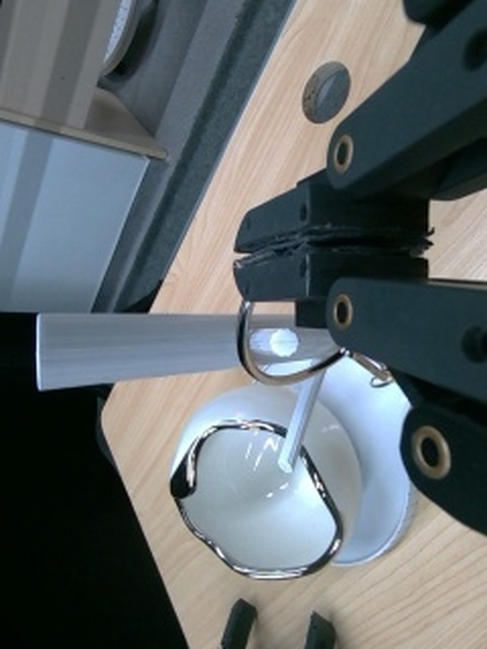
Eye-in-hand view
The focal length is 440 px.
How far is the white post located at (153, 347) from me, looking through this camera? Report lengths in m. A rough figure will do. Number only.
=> 0.13
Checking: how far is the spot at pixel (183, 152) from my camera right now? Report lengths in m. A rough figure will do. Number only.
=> 1.52
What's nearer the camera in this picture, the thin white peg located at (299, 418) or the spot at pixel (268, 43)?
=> thin white peg located at (299, 418)
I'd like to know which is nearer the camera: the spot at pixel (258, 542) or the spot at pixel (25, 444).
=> spot at pixel (258, 542)
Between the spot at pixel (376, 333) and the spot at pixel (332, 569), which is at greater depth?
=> spot at pixel (332, 569)
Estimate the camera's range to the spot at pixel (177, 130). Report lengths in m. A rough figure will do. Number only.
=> 1.54
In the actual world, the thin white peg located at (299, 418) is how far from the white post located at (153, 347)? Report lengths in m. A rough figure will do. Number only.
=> 0.08
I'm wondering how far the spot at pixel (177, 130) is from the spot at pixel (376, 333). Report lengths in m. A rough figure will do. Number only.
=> 1.66
